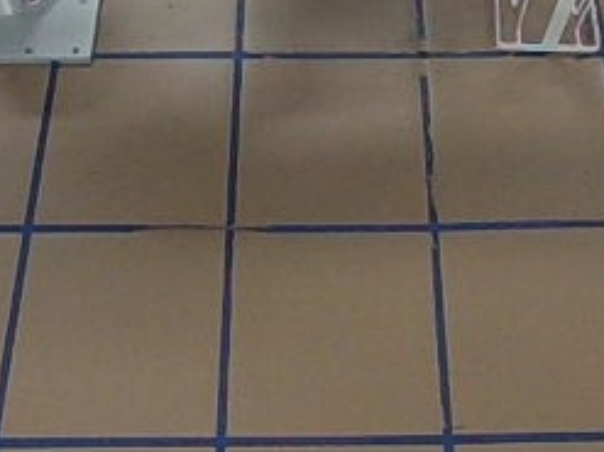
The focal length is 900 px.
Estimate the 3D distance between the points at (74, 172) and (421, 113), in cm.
43.5
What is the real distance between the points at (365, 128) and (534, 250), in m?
0.250
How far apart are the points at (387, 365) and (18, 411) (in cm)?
39.8
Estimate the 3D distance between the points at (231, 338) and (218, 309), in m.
0.036
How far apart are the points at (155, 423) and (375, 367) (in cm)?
24.1
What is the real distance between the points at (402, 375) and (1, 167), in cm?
54.2
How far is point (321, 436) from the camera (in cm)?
94.9
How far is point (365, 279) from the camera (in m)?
1.031
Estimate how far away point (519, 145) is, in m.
1.113
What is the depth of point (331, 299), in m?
1.021
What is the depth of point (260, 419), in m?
0.956
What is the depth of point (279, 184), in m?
1.090
